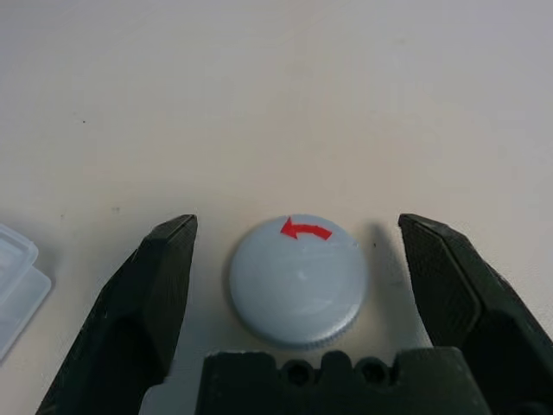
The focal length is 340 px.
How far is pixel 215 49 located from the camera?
218mm

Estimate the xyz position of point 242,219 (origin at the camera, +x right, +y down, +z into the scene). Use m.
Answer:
(-0.012, 0.005, 0.139)

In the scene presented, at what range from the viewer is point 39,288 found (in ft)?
0.424

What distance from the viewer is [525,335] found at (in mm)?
67

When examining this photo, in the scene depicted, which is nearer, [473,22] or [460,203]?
[460,203]

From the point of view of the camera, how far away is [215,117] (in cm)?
17.8

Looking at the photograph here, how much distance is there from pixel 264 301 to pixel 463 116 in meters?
0.127

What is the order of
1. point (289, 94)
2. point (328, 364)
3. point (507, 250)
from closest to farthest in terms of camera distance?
1. point (328, 364)
2. point (507, 250)
3. point (289, 94)

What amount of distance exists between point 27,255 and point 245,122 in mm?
113

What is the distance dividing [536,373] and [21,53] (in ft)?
1.069

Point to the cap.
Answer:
(298, 280)

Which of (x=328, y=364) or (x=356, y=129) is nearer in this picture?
(x=328, y=364)

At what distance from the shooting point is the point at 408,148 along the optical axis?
0.151 meters

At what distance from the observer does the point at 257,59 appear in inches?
8.10

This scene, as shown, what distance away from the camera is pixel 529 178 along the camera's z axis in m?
0.136

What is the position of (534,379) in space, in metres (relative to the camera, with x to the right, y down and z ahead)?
(0.051, 0.033, 0.065)

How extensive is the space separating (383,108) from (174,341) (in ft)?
0.461

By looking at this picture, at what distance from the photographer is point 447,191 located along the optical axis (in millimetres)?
136
